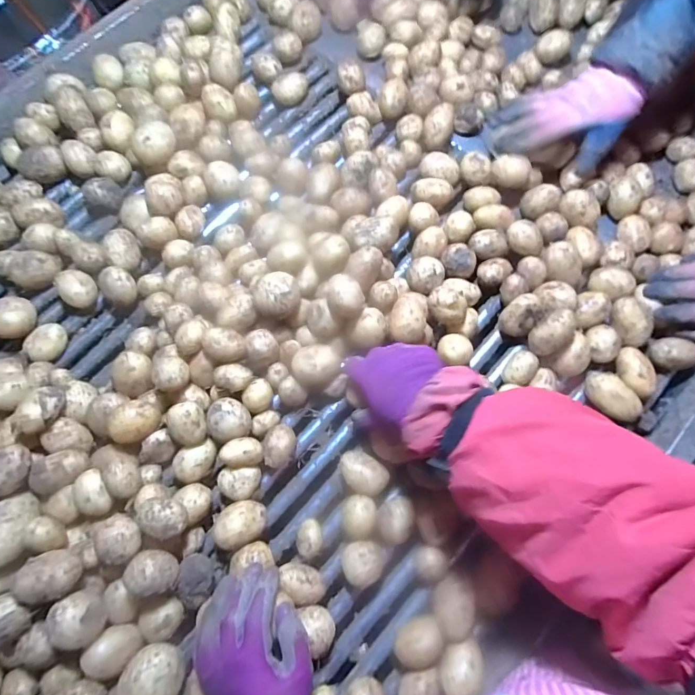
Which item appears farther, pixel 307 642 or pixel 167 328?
pixel 167 328

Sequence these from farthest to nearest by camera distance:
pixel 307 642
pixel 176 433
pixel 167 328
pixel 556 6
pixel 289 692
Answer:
1. pixel 556 6
2. pixel 167 328
3. pixel 176 433
4. pixel 307 642
5. pixel 289 692

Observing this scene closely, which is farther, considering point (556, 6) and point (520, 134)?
point (556, 6)

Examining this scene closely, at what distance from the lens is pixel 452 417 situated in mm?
336

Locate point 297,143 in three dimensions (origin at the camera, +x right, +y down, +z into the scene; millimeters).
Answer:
(-79, -321, 629)

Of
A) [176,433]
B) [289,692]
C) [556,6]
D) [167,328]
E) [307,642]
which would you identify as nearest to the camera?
[289,692]

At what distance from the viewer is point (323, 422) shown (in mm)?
501

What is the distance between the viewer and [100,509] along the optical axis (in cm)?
43.1

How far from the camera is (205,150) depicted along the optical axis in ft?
1.85

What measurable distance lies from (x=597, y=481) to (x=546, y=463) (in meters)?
0.03

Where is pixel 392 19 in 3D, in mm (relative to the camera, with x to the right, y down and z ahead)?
(73, -529, 646)

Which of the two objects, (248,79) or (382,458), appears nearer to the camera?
(382,458)

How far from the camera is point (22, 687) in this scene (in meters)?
0.41

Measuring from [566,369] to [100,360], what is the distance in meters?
0.60

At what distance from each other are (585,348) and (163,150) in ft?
2.01

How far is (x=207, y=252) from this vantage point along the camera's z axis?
538 millimetres

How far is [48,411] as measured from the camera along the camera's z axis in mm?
437

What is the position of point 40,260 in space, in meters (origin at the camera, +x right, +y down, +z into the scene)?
(-0.410, -0.117, 0.536)

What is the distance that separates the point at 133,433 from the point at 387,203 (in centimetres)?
42.1

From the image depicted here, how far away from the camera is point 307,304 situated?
501mm

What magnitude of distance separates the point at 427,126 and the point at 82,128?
1.700ft

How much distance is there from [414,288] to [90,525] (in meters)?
0.47

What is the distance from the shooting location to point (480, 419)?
306 millimetres
